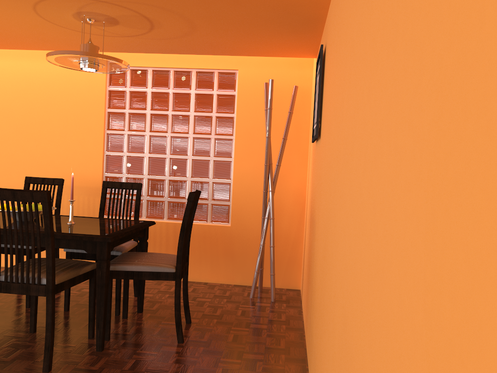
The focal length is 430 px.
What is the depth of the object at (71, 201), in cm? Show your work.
Endpoints: (71, 173), (72, 225)
Physical size ≈ 29.4 cm
Size in pixels = √((72 - 71)² + (225 - 173)²) = 52 px
Depth = focal length · physical size / size in pixels = 430 · 29.4 / 52 = 243.1 cm
